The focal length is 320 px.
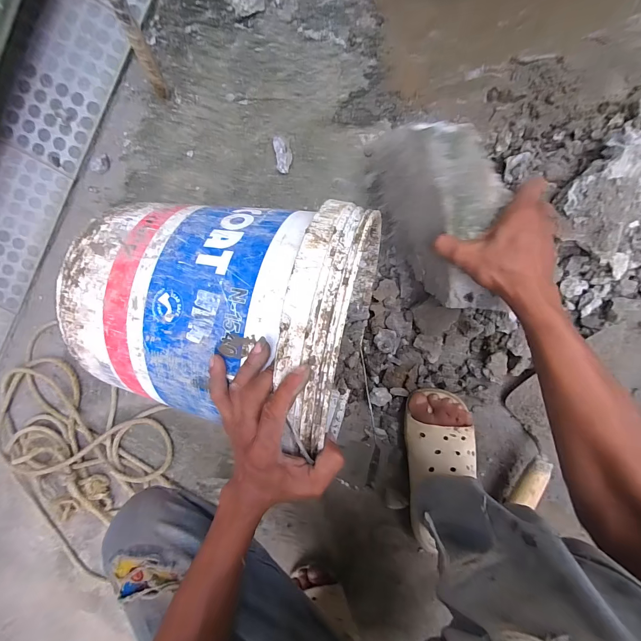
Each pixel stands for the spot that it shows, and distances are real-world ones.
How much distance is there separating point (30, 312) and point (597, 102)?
3.516 ft

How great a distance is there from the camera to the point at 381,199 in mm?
509

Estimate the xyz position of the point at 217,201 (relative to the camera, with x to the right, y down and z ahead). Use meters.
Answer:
(-0.190, -0.212, 0.579)

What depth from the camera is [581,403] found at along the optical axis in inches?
11.26

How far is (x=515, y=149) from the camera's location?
52.5 centimetres

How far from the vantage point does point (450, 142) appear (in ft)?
1.198

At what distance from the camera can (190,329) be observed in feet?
0.964

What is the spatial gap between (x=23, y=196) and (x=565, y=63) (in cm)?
96.3

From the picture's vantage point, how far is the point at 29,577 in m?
0.654

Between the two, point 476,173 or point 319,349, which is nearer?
point 319,349

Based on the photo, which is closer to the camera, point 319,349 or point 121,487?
point 319,349

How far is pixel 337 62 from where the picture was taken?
0.560 meters

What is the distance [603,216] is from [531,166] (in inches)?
4.79

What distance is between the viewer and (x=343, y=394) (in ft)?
1.685

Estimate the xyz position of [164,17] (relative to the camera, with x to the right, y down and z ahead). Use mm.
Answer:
(-285, -547, 593)

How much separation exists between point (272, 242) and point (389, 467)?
0.446 metres

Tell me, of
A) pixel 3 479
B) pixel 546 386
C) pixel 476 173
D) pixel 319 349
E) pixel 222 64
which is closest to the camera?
pixel 319 349

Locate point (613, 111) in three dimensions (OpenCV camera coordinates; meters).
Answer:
(0.425, -0.302, 0.505)

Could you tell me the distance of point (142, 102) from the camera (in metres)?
0.602

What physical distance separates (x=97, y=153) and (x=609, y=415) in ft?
2.760

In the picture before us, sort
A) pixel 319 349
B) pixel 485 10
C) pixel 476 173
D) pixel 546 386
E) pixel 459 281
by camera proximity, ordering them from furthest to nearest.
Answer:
pixel 485 10 > pixel 459 281 > pixel 476 173 > pixel 546 386 > pixel 319 349

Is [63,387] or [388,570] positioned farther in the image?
[63,387]

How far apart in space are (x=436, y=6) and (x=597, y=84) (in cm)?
27.4
